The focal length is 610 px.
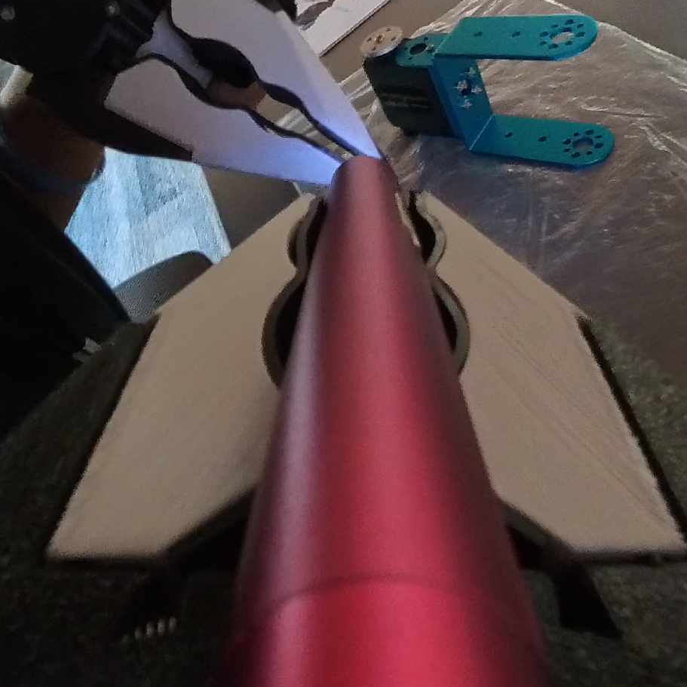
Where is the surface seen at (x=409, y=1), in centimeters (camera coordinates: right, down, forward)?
(4.5, -23.0, 37.4)

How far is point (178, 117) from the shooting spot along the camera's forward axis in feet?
0.693

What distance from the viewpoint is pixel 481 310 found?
9.5 centimetres

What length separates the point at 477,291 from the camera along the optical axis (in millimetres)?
99

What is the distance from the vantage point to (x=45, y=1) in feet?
0.704

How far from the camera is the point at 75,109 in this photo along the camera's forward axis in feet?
0.718

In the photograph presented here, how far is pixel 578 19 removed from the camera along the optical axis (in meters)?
0.209

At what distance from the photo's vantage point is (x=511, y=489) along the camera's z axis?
0.233 ft

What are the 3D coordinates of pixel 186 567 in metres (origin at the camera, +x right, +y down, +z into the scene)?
(-0.016, 0.022, 0.068)

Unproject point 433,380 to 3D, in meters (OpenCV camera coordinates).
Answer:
(0.010, 0.003, 0.065)

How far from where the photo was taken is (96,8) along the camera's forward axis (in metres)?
0.210

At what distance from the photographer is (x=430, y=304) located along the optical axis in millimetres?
80
